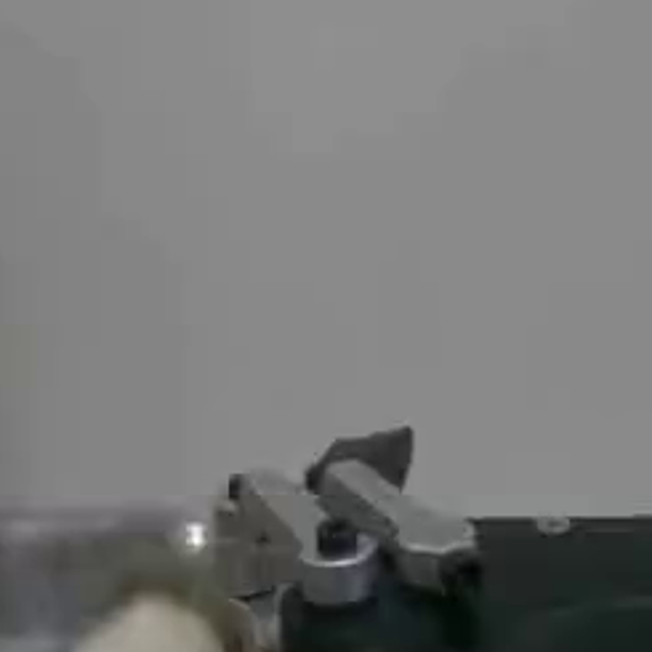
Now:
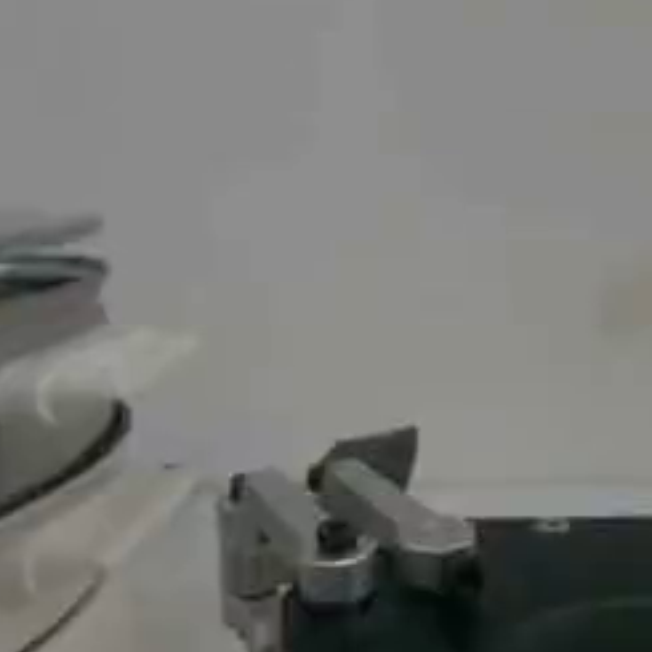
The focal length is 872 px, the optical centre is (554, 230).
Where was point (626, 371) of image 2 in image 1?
out of view
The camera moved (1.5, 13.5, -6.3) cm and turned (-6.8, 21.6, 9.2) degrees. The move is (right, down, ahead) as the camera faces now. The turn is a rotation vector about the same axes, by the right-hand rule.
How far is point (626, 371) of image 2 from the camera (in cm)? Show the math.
Match in image 1: out of view, so can't triangulate
Depth by eye ~ 67.0 cm
